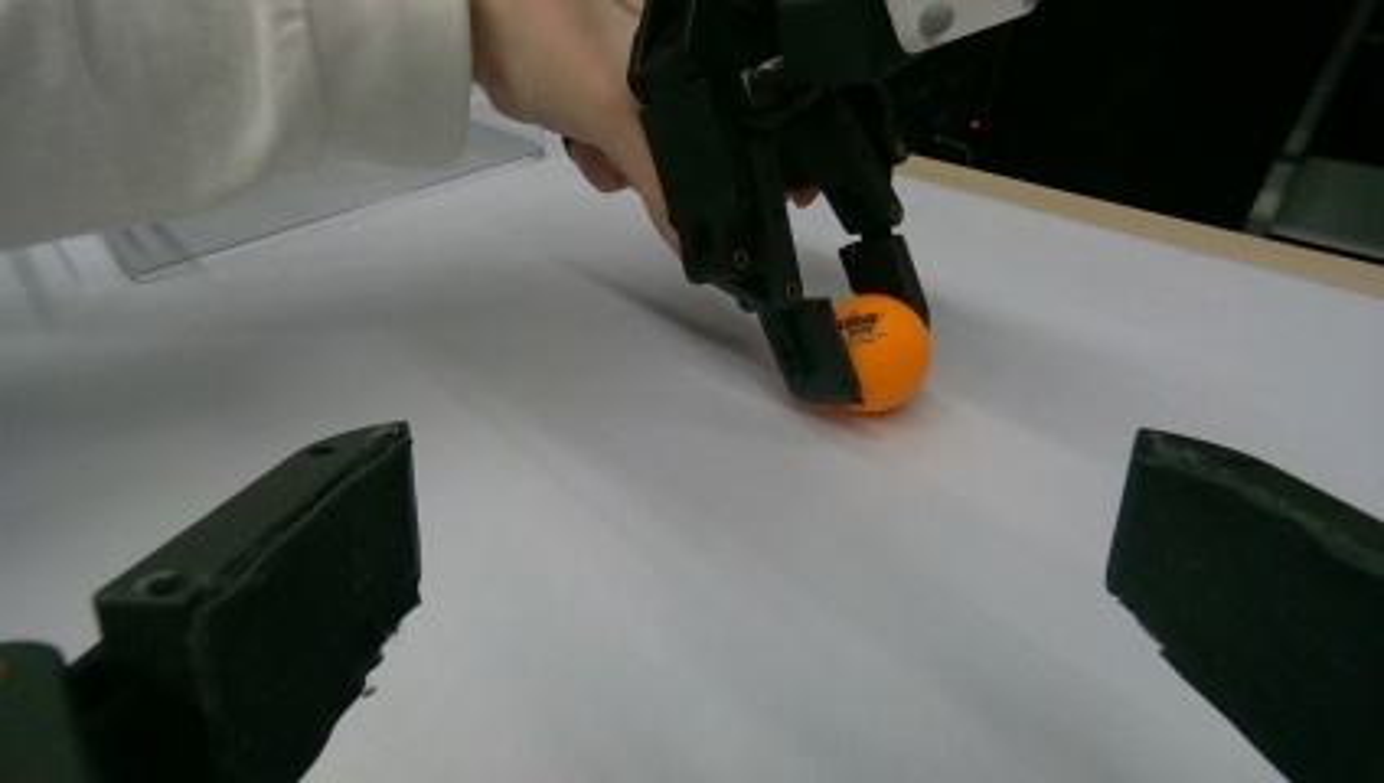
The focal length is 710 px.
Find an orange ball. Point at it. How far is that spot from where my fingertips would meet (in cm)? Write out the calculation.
Where the fingertips would meet: at (746, 432), depth ≈ 11.2 cm
Orange ball: at (886, 334), depth ≈ 22.7 cm
Ahead = object depth - fingertip depth = 22.7 - 11.2 = 11.5 cm
Right of the fingertips ≈ 5.4 cm
Down from the fingertips ≈ -2.5 cm
Distance = sqrt(ahead^2 + right^2 + down^2) = sqrt(11.5^2 + 5.4^2 + (-2.5)^2) = 12.9 cm
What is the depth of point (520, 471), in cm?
23.2
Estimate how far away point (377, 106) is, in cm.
24.4
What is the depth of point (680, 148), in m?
0.203
